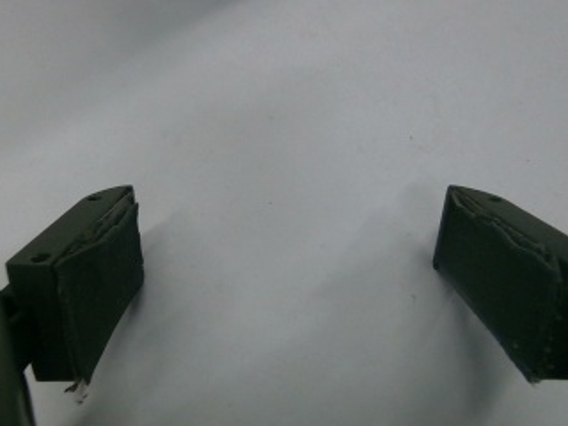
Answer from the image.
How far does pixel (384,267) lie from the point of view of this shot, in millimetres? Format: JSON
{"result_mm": 105}

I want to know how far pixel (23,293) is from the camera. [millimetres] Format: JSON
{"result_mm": 60}

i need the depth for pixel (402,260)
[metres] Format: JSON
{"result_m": 0.106}

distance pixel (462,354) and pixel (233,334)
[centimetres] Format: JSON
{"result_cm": 5.6}

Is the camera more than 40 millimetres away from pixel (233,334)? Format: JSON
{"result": true}

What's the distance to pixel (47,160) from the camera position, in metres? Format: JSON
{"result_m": 0.114}

